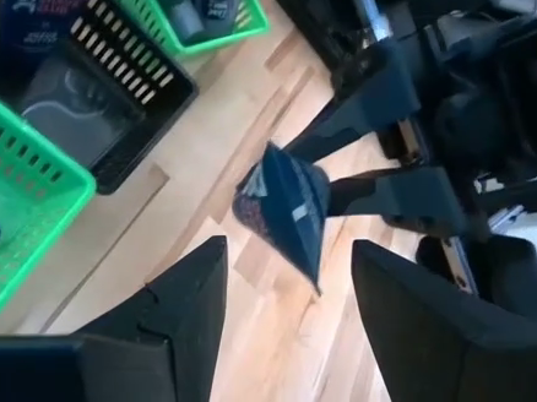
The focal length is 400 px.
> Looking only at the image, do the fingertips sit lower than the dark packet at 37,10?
yes
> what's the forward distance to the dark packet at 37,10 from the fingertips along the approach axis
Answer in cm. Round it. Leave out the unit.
13
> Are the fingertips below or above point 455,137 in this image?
below
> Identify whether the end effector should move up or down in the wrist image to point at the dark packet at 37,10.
up
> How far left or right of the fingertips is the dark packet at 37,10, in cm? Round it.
left: 12
